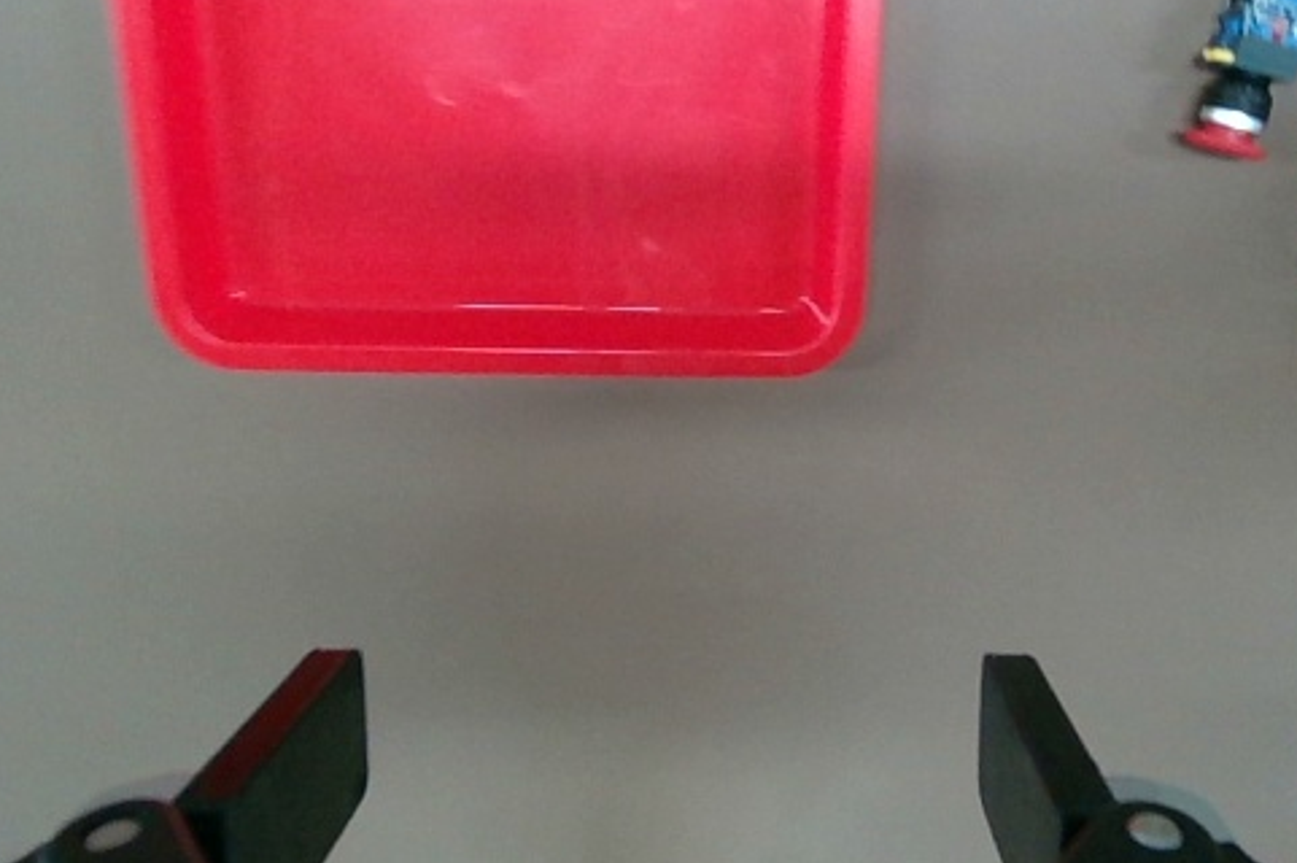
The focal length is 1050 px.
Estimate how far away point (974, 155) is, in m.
0.51
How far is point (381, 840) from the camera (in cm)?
59.8
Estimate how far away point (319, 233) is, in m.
0.50
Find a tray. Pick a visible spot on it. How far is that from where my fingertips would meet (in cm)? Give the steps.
Where the fingertips would meet: pixel (676, 676), depth ≈ 16.4 cm
Tray: pixel (502, 55), depth ≈ 48.4 cm
Forward = object depth - fingertip depth = 48.4 - 16.4 = 32.0 cm
Right of the fingertips ≈ -10.0 cm
Down from the fingertips ≈ -16.7 cm
Total distance = √(forward² + right² + down²) = √(32.0² + (-10.0)² + (-16.7)²) = 37.5 cm
